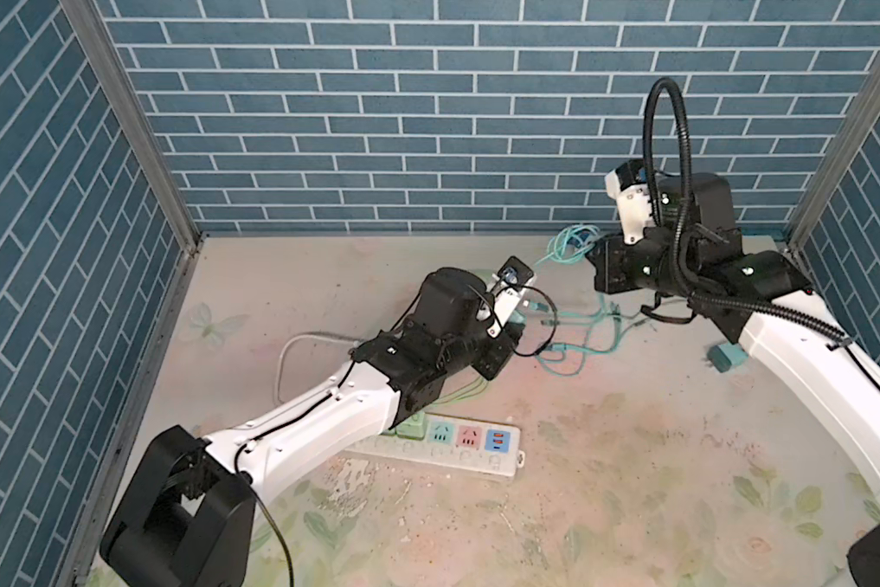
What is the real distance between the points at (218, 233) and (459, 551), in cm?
80.2
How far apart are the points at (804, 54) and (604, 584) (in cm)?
84.3
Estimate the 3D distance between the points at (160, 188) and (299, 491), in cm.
63.2
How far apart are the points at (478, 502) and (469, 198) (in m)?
0.577
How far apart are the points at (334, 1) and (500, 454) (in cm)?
70.0
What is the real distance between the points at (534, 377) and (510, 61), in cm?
50.0
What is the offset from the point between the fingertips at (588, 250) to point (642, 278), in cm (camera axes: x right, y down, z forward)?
3.6, 3.8, -12.1
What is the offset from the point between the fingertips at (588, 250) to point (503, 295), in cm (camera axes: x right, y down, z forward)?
-11.5, 5.7, -8.3
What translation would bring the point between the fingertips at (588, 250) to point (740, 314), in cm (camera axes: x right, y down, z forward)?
8.5, 7.3, -25.8
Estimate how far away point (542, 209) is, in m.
1.243
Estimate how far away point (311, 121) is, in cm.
108.0
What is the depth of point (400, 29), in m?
0.960
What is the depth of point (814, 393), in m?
0.517
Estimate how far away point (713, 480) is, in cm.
92.4
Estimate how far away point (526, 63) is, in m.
0.999
